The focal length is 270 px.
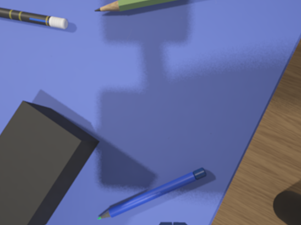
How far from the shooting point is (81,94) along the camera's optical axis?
0.751 feet

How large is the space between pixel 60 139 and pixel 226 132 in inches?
4.95

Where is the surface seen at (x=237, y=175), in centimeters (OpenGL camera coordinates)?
(25.8, -18.7, -80.0)

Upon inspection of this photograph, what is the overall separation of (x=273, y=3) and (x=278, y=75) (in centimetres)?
6.0

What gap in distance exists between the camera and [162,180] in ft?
0.699

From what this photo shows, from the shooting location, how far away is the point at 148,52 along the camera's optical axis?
0.227 metres

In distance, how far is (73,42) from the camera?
236 mm

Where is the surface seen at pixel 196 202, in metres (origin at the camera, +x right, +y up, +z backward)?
(0.035, -0.070, -0.208)

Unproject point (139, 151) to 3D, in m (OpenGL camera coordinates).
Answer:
(-0.009, -0.032, -0.218)

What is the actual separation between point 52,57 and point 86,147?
0.094 meters

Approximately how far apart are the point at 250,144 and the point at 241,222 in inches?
9.10

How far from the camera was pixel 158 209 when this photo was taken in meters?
0.211

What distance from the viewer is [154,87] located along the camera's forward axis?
0.223 meters

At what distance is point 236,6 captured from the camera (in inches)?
8.78

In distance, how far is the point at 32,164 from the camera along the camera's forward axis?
0.599 feet

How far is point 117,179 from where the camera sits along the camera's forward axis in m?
0.217
